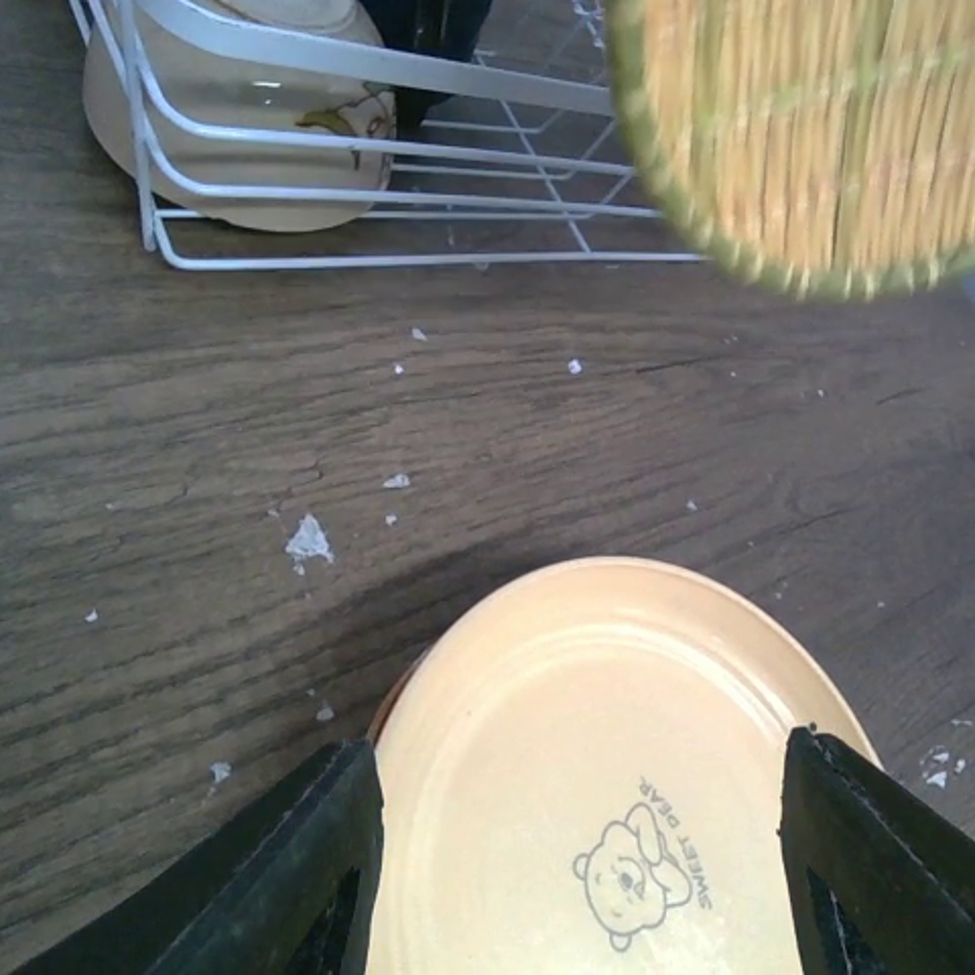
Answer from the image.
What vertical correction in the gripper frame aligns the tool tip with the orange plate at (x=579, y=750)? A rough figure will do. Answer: It's 11 cm down in the gripper's frame.
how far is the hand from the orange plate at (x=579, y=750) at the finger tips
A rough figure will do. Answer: Estimated at 17 cm.
